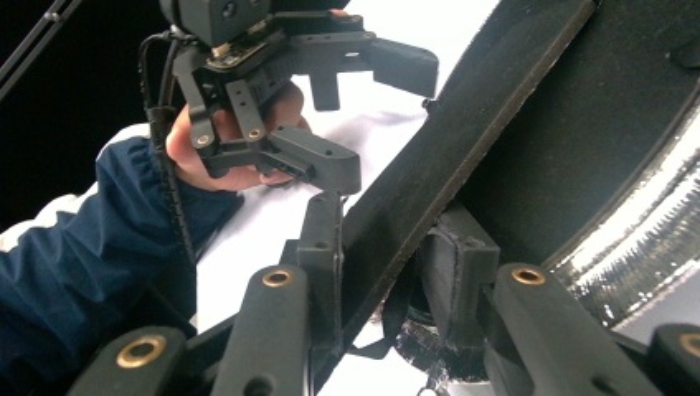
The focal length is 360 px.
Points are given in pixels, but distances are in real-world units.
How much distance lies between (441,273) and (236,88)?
0.464 ft

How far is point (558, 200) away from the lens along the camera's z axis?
0.087 metres

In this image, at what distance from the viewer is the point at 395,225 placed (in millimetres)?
89

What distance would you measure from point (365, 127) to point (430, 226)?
17.9 centimetres

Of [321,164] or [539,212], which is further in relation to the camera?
[321,164]

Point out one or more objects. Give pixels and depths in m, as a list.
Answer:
- flat black strap (463, 141): 0.088 m

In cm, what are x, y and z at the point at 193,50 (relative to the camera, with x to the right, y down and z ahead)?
(-8.3, -7.9, 19.0)

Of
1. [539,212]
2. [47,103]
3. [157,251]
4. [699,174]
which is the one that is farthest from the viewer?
[47,103]

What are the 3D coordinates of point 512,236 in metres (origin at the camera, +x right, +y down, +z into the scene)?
(0.043, 0.010, 0.093)

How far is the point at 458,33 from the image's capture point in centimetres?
24.2

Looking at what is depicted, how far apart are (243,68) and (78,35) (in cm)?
87.6

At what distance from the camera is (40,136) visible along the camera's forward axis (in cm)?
83.3

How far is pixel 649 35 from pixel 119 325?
413mm

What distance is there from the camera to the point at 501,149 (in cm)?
10.7

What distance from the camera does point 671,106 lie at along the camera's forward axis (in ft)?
0.243

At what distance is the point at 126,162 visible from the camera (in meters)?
0.281

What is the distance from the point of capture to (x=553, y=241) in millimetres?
85

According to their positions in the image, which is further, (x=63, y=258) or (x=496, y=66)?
(x=63, y=258)
